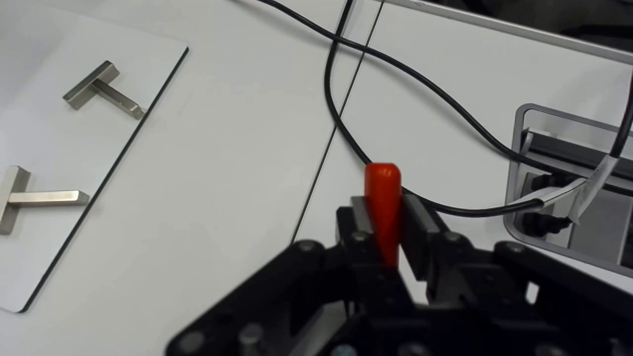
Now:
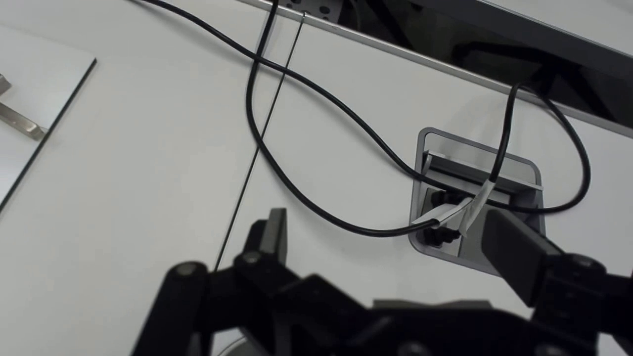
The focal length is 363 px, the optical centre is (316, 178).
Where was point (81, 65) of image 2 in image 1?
[175, 53]
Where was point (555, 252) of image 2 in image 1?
on the gripper
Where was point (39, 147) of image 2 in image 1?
[140, 125]
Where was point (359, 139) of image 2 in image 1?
[445, 117]
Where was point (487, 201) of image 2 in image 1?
[607, 185]
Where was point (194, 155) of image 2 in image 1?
[273, 133]
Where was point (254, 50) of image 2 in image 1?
[333, 31]
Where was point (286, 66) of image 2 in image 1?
[366, 44]
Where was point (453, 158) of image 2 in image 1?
[561, 136]
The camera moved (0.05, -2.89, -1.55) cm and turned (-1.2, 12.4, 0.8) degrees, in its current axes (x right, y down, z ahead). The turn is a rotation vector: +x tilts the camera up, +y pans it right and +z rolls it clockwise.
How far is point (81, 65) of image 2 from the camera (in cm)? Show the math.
Same point in image 1: (175, 53)
Lens distortion: small
Corrected for the turn = (175, 53) rotated by (1.2, -12.4, -0.8) degrees = (71, 32)
Disparity in y = 32 - 65 = -33 px
Pixels from centre = 32 - 178 = -146 px
Depth = (focal length * move down - pixels from centre * move ahead) / disparity = (363 * (-2.89) - (-146) * (-1.55)) / (-33) = (-1049.07 - 226.3) / (-33) = -1275.37 / (-33) = 38.6 cm
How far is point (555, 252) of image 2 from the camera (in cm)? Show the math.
Same point in image 1: it moves with the camera, so can't triangulate
Estimated depth: about 12.6 cm
